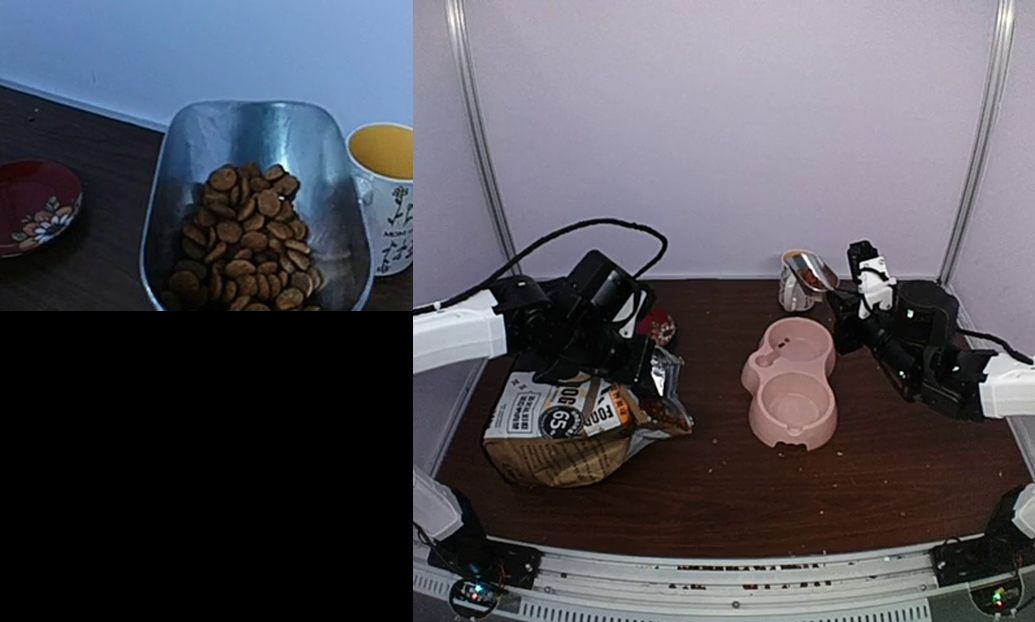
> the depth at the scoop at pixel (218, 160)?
The scoop at pixel (218, 160) is at a depth of 6.8 inches.
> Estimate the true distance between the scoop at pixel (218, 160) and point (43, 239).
The direct distance between the scoop at pixel (218, 160) and point (43, 239) works out to 13.7 inches.
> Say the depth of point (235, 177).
Along the camera's viewing axis, point (235, 177) is 6.4 inches out.
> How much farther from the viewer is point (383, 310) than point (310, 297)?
Taking point (310, 297) as the reference, point (383, 310) is farther away by 10.3 inches.
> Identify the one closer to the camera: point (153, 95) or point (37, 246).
Of point (153, 95) and point (37, 246), the camera is closer to point (37, 246).
